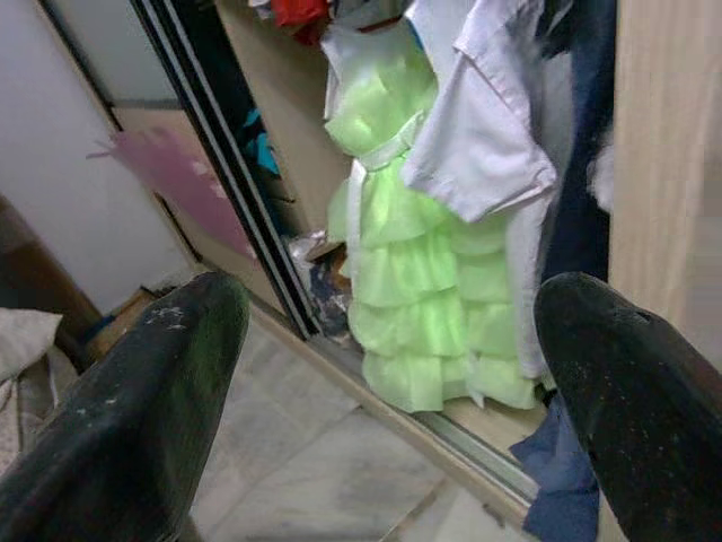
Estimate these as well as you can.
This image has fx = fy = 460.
Q: Calculate the distance from the green ruffled dress @ 422,304 to the point at 207,331.
A: About 64.6 centimetres
Q: Calculate the distance from the point at 633,391 to the point at 566,500.
A: About 69.2 centimetres
Q: Calculate the distance from the white garment @ 484,124 to the point at 302,418.
A: About 78.3 centimetres
Q: Calculate the distance from the point at 265,251 to the point at 271,180.
A: About 17.8 centimetres
Q: Depth check: is the white garment @ 484,124 in front of the green ruffled dress @ 422,304 from the camera's point of view? Answer yes or no.
A: Yes
Q: The point at 566,500 or the point at 302,418, farther from camera?
A: The point at 302,418
Q: Estimate depth: the point at 207,331.
A: About 7.5 centimetres
